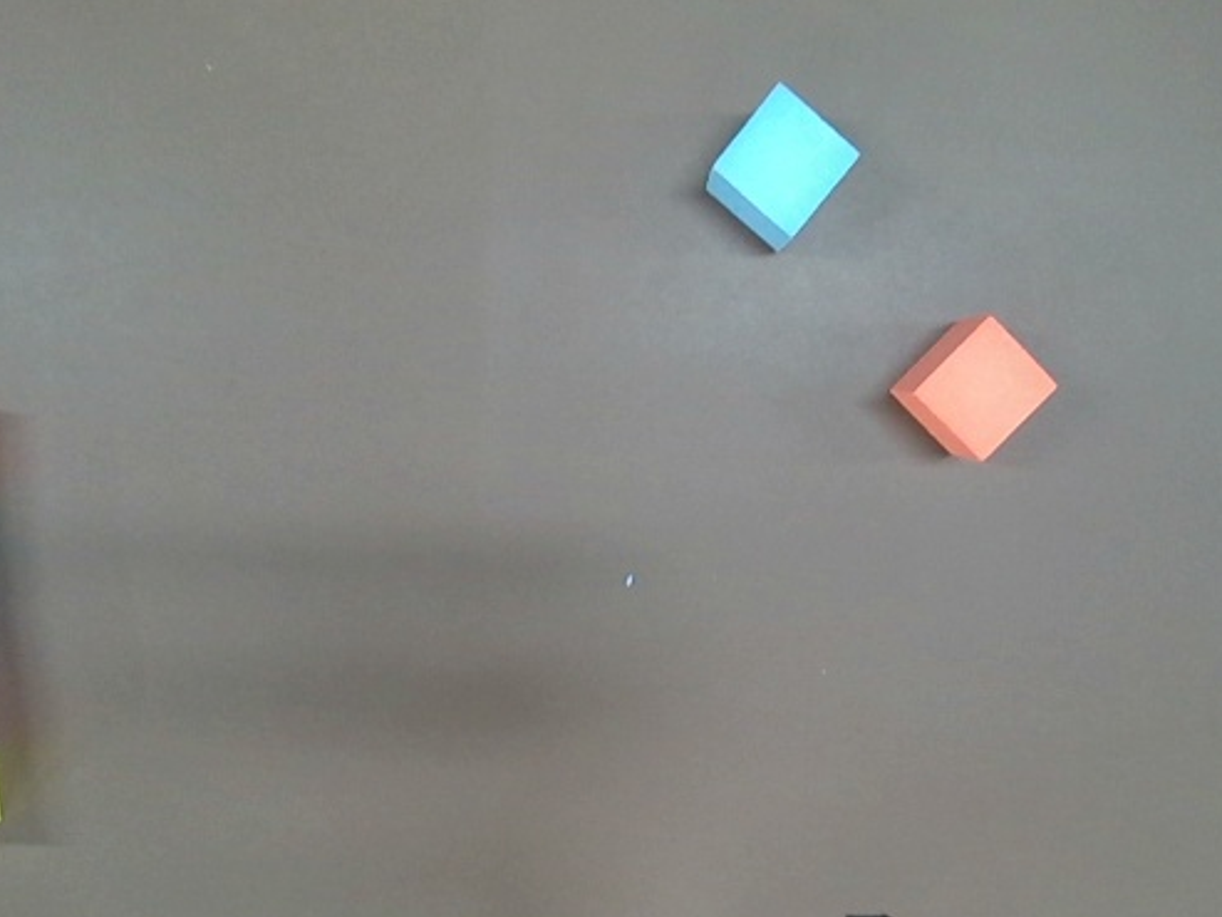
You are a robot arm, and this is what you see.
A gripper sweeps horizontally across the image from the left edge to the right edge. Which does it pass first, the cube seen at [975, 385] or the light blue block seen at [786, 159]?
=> the light blue block
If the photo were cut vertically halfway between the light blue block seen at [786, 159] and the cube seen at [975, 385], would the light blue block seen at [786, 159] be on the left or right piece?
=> left
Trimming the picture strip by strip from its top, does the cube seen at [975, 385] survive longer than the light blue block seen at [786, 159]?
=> yes
